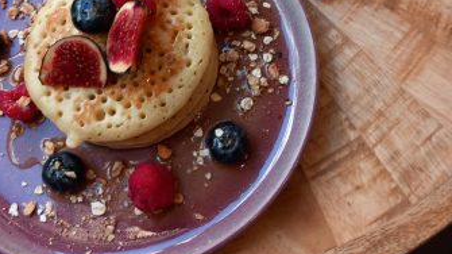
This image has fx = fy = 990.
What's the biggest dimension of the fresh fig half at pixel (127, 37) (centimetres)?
It's about 3.6 centimetres long.

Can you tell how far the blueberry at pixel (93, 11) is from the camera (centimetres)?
Roughly 47.7 centimetres.

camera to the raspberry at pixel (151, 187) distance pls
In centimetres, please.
Approximately 46.2 centimetres.

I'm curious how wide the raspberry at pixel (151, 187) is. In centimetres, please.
I'd say 2.3 centimetres.

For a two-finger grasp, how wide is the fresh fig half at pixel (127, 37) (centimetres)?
Just about 1.6 centimetres.

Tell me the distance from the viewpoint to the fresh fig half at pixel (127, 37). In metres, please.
Depth: 0.471 metres.

